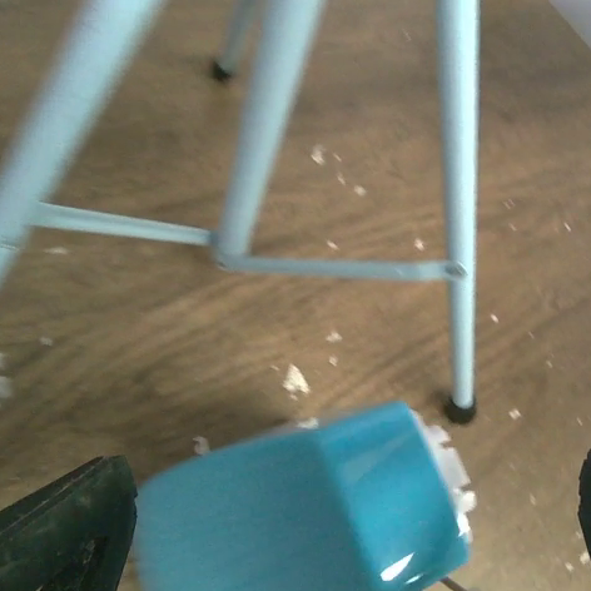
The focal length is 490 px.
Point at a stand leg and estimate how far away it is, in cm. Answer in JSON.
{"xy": [291, 21], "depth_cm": 16.4}
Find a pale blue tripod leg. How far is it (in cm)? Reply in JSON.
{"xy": [110, 28], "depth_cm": 12.5}
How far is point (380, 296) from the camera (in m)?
0.369
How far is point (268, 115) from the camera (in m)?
0.200
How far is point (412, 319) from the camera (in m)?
0.370
